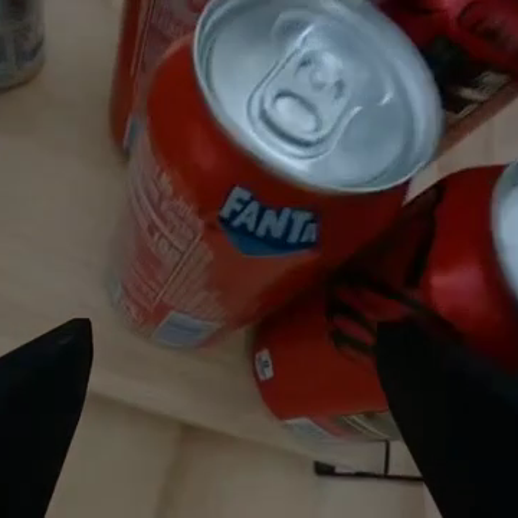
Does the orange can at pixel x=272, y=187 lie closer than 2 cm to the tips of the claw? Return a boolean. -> False
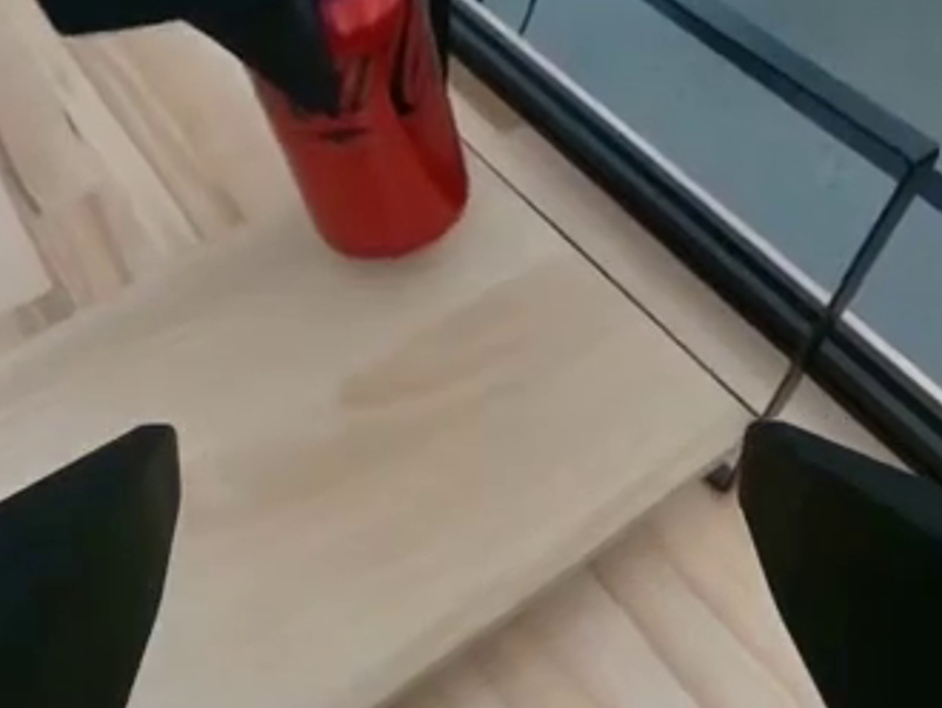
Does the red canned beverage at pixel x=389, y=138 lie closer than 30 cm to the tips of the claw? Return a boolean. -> True
